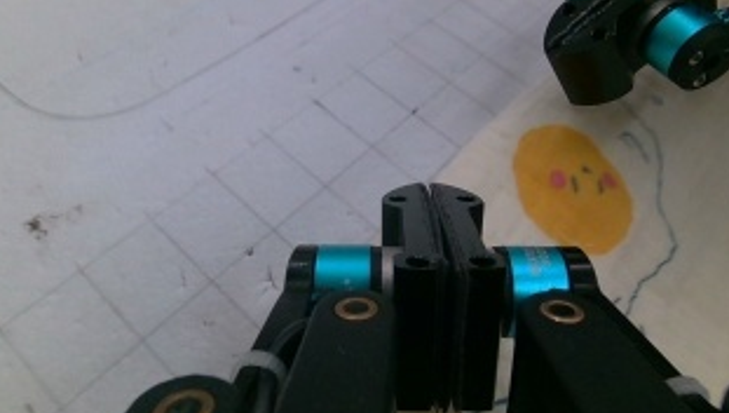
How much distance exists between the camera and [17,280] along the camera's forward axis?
0.390 ft

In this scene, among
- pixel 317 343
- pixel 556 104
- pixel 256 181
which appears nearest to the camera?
pixel 317 343

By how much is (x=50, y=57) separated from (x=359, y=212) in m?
0.105

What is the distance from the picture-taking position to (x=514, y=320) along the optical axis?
78 mm

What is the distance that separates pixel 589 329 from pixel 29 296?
0.387 ft

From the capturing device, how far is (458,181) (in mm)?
128

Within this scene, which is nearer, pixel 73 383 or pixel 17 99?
pixel 73 383

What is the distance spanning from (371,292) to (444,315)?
0.014m

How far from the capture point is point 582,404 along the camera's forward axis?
0.052 meters

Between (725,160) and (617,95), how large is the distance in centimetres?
6.3

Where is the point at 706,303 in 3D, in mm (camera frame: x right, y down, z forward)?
(93, 27, 136)

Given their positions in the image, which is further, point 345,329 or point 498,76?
point 498,76

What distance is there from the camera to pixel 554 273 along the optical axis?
0.078 m

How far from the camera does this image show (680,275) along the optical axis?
13.9cm

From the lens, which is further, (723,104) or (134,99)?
(723,104)

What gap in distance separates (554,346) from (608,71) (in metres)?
0.090

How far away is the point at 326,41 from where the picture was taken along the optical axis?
17.2 centimetres

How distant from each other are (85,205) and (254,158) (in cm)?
4.4

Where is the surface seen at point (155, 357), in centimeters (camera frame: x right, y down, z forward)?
(-4.6, 3.3, 11.4)

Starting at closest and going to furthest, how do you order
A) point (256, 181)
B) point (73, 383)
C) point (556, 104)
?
point (73, 383) < point (256, 181) < point (556, 104)

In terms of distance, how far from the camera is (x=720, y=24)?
0.110m

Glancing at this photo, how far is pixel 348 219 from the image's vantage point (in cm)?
13.7

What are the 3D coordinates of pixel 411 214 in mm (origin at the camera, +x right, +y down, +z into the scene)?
(8, 1, 91)
